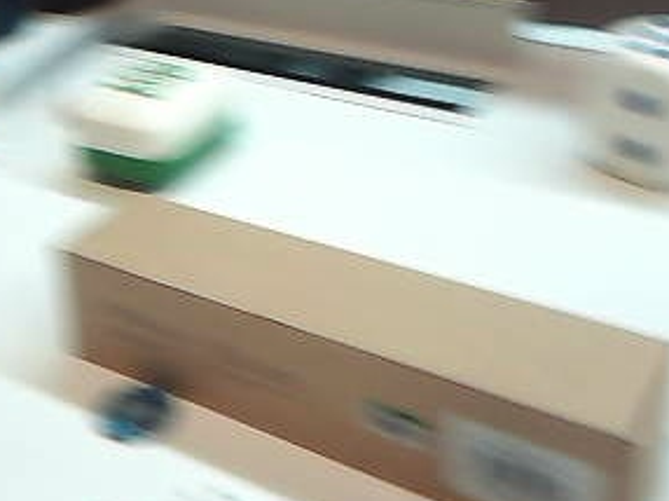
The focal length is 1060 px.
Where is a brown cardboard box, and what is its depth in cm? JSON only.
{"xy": [492, 403], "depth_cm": 41.2}
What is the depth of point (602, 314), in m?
0.544
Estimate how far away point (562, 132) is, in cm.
71.5
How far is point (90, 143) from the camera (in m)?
0.713
